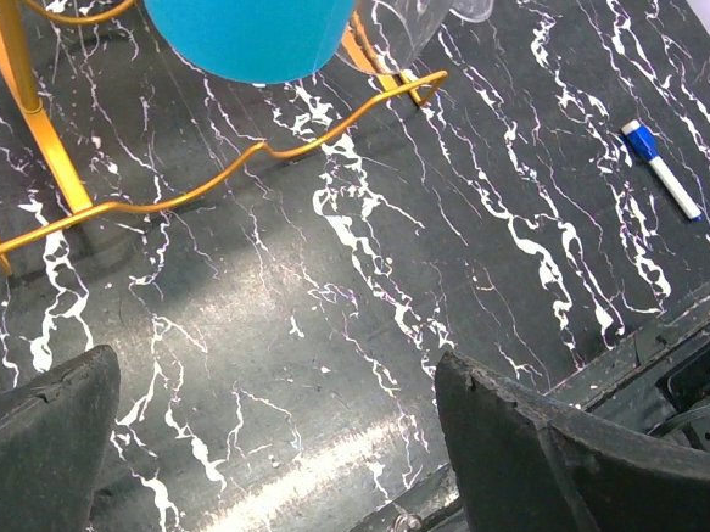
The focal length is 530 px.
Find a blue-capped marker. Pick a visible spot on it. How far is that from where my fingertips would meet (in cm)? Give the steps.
Where the fingertips would meet: at (275, 360), depth ≈ 14.9 cm
Blue-capped marker: at (636, 133), depth ≈ 48.9 cm
Ahead = object depth - fingertip depth = 48.9 - 14.9 = 34.0 cm
Right of the fingertips ≈ 33.3 cm
Down from the fingertips ≈ -17.2 cm
Distance = √(ahead² + right² + down²) = √(34.0² + 33.3² + (-17.2)²) = 50.6 cm
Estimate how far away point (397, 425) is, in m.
0.362
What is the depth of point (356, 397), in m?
0.359
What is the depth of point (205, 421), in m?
0.329
